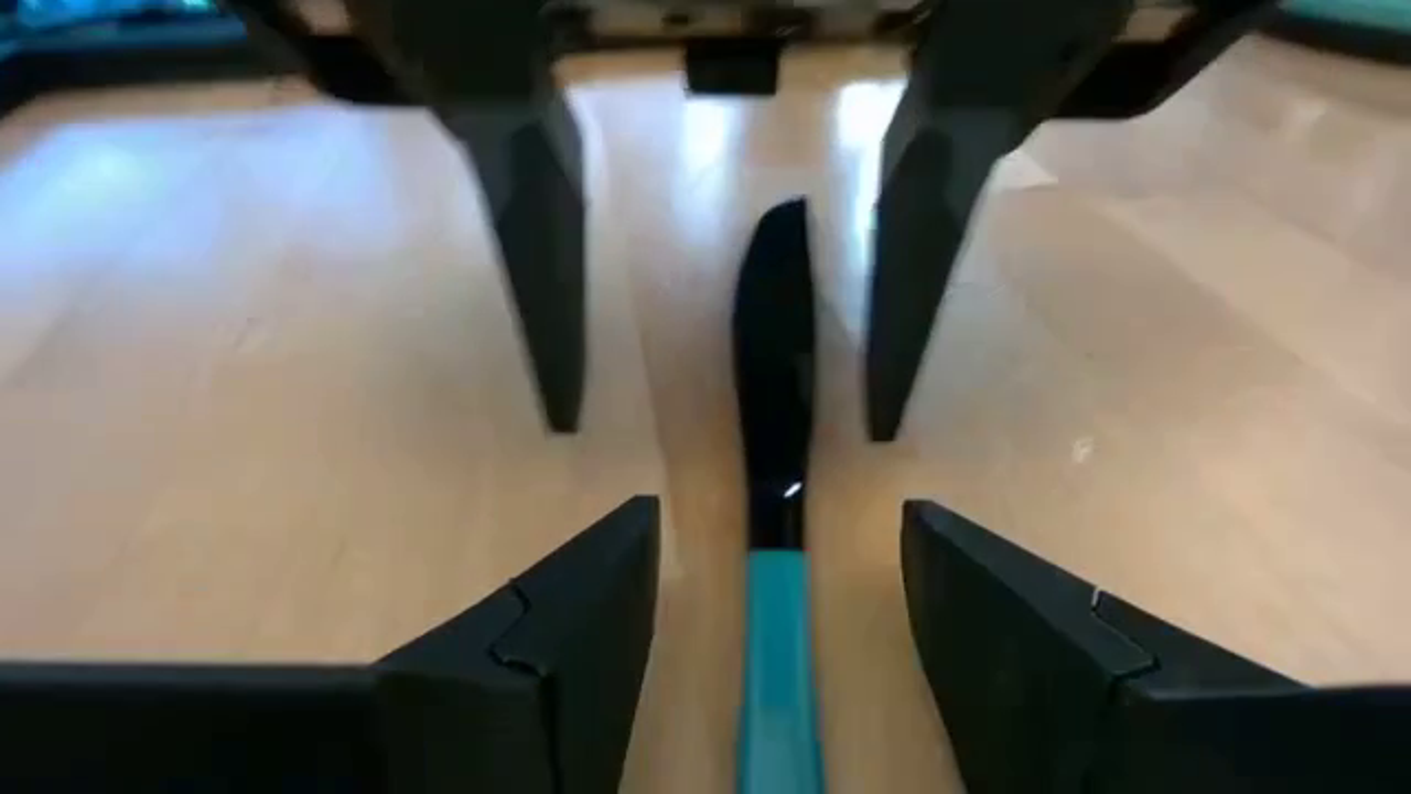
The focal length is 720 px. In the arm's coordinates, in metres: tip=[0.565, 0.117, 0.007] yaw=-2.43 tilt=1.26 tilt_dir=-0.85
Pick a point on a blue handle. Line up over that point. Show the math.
Blue handle: at (772, 662)
Where the gripper would land: (777, 536)
Error right in the picture: about -0.003 m
Error up in the picture: about -0.021 m
Picture right, in the arm's axes = (cos(yaw), sin(yaw)) = (cos(-2.43), sin(-2.43)) = (-0.757, -0.653)
Picture up, in the arm's axes = (-sin(yaw), cos(yaw)) = (0.653, -0.757)
Move = error right * picture right + error up * picture up = -0.003 * (-0.757, -0.653) + (-0.021) * (0.653, -0.757) = (-0.011, 0.018) m
New position = tip + move = (0.565, 0.117) + (-0.011, 0.018) = (0.554, 0.135) m
Distance to move = sqrt((-0.011)^2 + 0.018^2) = 0.021 m
Lined up before moving (within 0.02 m)? 0.021 >= 0.02, so no
